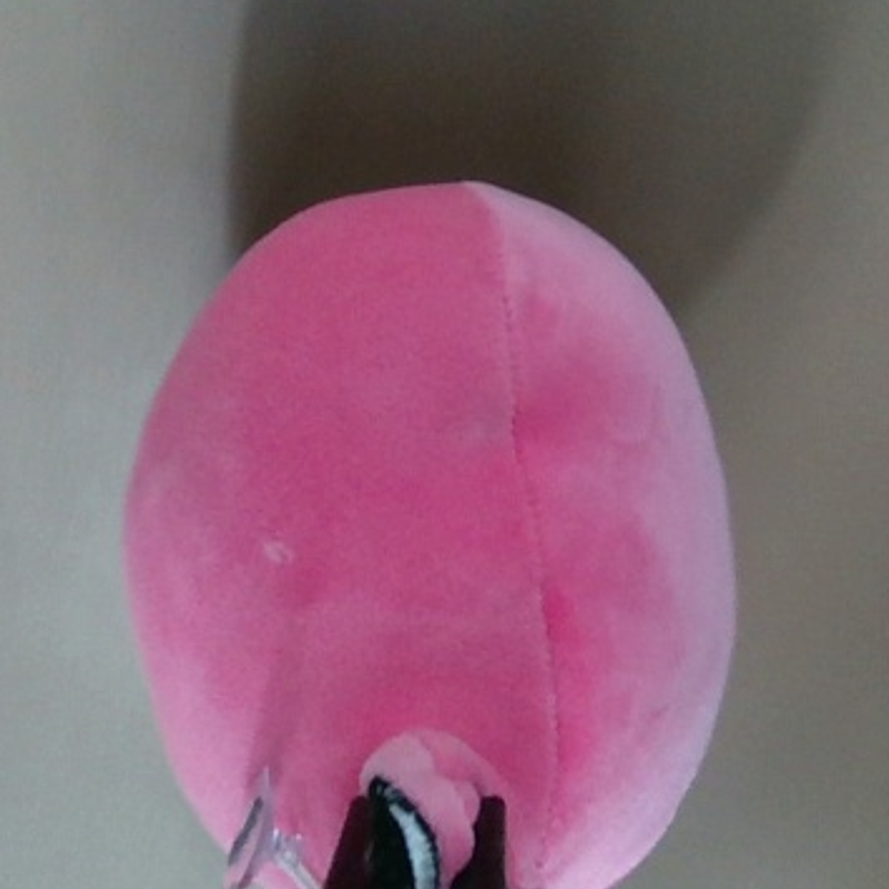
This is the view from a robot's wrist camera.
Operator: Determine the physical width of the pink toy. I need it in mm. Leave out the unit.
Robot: 116
